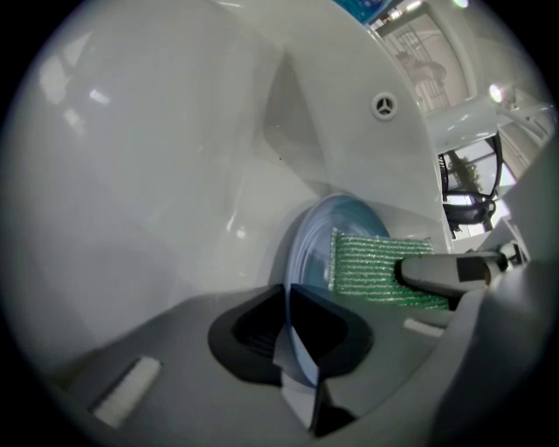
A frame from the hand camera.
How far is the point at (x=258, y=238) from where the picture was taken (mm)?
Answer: around 103 mm
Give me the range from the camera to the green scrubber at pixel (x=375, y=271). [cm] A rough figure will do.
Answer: around 10 cm
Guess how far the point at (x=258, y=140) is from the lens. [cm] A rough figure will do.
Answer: around 11 cm
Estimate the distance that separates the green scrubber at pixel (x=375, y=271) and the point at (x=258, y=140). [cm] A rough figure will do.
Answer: around 16 cm
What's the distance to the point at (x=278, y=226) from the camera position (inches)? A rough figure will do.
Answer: around 5 in
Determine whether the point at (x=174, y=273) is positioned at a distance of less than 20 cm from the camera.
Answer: yep
